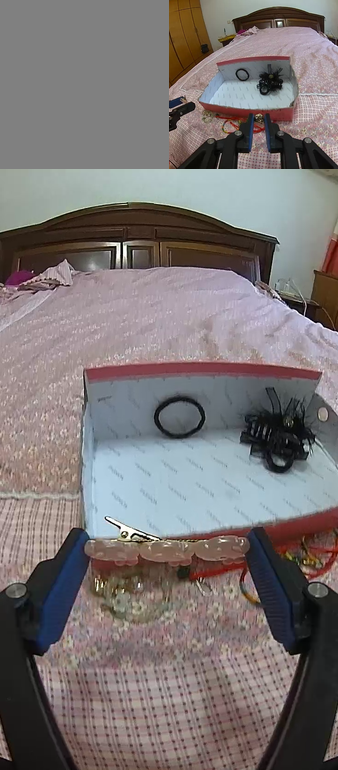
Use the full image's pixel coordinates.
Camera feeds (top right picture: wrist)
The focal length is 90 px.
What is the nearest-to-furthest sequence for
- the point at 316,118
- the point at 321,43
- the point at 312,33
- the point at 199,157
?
the point at 199,157 → the point at 316,118 → the point at 321,43 → the point at 312,33

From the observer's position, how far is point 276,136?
0.067 m

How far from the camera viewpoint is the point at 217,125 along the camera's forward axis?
0.694 feet

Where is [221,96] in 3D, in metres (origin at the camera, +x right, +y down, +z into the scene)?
(-0.115, 0.040, 0.303)

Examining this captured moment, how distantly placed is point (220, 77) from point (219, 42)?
234.6cm

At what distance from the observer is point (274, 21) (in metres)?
1.524

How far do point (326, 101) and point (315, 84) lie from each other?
0.075 meters

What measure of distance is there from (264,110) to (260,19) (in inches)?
80.86

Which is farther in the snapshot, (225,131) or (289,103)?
(289,103)

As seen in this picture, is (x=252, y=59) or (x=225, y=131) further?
(x=252, y=59)

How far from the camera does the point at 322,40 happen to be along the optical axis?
0.745 meters

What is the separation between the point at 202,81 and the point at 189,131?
28.9 cm

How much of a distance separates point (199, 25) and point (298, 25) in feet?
7.737

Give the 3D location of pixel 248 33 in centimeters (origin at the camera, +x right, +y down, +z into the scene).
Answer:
(-10.3, -90.4, 141.2)

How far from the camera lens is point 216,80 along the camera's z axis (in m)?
0.339

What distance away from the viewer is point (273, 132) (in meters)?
0.075

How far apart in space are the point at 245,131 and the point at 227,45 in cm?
126.4

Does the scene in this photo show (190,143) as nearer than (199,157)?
No

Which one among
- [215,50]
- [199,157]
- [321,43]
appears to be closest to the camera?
[199,157]

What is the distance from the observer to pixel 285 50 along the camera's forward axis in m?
0.514

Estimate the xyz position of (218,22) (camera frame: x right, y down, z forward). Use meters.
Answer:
(-0.936, -1.638, 1.841)

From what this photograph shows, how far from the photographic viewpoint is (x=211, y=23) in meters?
1.858

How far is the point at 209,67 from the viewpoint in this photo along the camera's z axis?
1.874 ft
